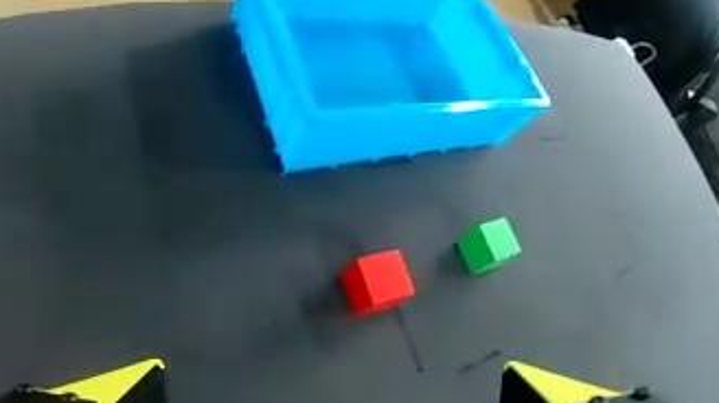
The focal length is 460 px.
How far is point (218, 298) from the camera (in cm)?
25.9
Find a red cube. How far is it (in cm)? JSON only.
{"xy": [378, 283], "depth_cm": 26.7}
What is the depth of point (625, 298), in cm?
38.1
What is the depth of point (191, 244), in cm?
26.9
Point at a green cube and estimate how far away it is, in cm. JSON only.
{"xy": [489, 244], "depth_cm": 30.9}
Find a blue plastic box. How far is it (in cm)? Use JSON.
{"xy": [378, 58], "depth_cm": 40.0}
